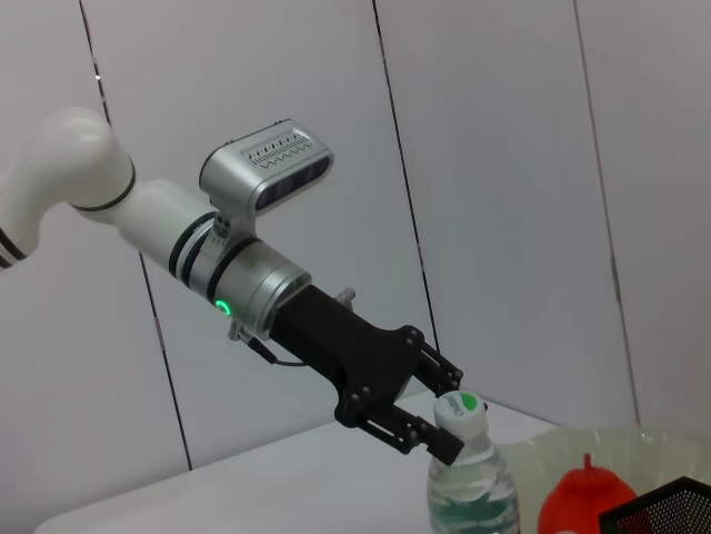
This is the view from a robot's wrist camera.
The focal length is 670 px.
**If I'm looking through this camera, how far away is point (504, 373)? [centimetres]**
89.7 cm

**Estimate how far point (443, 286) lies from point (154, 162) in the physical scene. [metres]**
0.436 m

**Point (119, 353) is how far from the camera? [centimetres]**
87.8 cm

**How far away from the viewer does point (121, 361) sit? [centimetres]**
87.9 cm

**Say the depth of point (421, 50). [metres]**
0.895 m

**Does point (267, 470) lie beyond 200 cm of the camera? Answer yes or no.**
No

